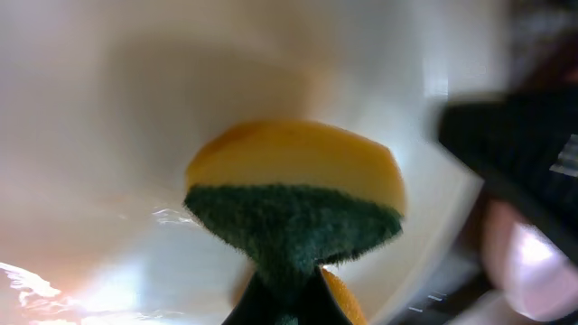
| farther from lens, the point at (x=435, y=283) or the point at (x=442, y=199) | The point at (x=435, y=283) |
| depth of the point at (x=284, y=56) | 0.09 m |
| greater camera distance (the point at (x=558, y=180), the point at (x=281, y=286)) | The point at (x=558, y=180) |
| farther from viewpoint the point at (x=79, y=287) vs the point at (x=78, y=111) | The point at (x=79, y=287) |
